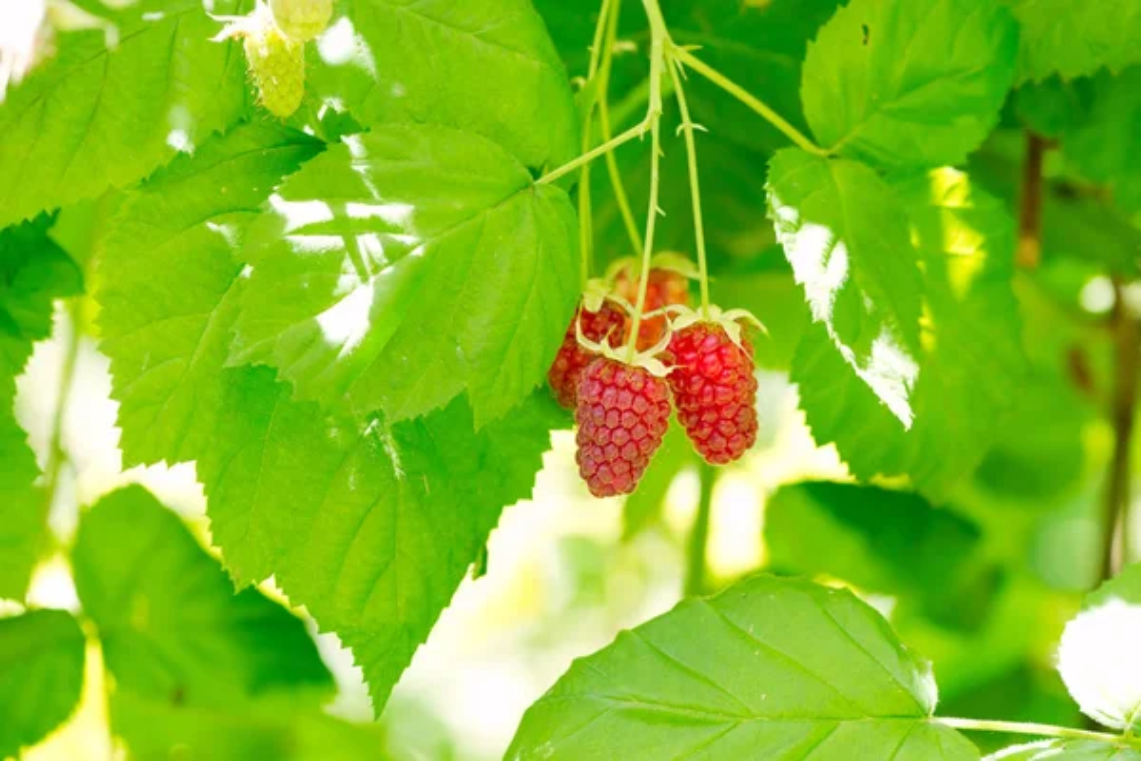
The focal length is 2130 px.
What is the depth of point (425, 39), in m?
0.45
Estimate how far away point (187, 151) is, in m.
0.45
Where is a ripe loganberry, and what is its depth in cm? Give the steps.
Pixel: (714, 390)
Edges: (700, 322), (729, 461)
Span in pixels = √((729 - 700)² + (461 - 322)²) = 142 px
Physical span ≈ 3.1 cm
Distance = focal length × physical span / span in pixels = 2130 × 3.1 / 142 = 46.5 cm
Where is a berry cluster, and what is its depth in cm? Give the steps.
Pixel: (653, 381)
Edges: (577, 423), (744, 335)
Span in pixels = √((744 - 577)² + (423 - 335)²) = 189 px
Physical span ≈ 4.1 cm
Distance = focal length × physical span / span in pixels = 2130 × 4.1 / 189 = 46.2 cm
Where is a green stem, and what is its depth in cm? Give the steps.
Pixel: (653, 168)
Edges: (630, 358), (657, 4)
Span in pixels = √((657 - 630)² + (358 - 4)²) = 355 px
Physical span ≈ 7.6 cm
Distance = focal length × physical span / span in pixels = 2130 × 7.6 / 355 = 45.6 cm
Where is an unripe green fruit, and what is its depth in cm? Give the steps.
Pixel: (276, 69)
Edges: (265, 27), (290, 115)
Span in pixels = √((290 - 265)² + (115 - 27)²) = 91 px
Physical span ≈ 1.8 cm
Distance = focal length × physical span / span in pixels = 2130 × 1.8 / 91 = 42.1 cm
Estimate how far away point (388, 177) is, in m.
0.43
